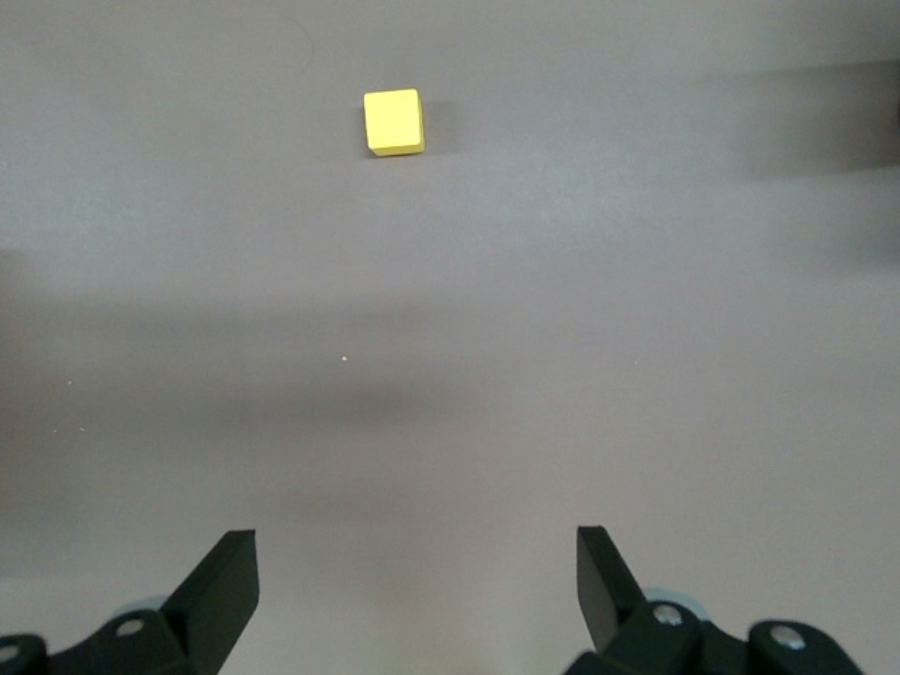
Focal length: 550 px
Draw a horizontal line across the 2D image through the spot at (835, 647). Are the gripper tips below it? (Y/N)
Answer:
N
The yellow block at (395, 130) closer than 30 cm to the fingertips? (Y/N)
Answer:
N
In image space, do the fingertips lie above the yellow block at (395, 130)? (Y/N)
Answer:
N
